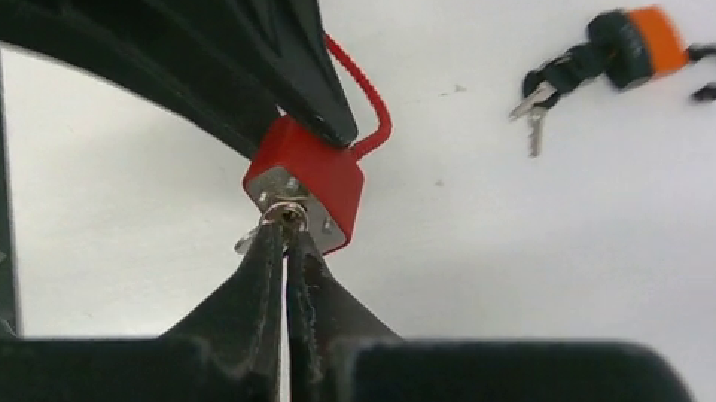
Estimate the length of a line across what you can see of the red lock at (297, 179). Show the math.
Actual span ≈ 3.3 cm
Opposite edges: (256, 156), (356, 212)
Apparent span = √((356 − 256)² + (212 − 156)²) = 115 px
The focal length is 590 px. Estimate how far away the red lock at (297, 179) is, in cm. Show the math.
Distance from the camera = focal length × actual span / apparent span = 590 × 3.3 / 115 = 16.9 cm
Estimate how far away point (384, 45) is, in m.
0.355
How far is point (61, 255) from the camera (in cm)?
31.4
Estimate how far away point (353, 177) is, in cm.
17.4
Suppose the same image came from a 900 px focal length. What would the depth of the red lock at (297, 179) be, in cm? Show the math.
Distance from the camera = focal length × actual span / apparent span = 900 × 3.3 / 115 = 25.8 cm
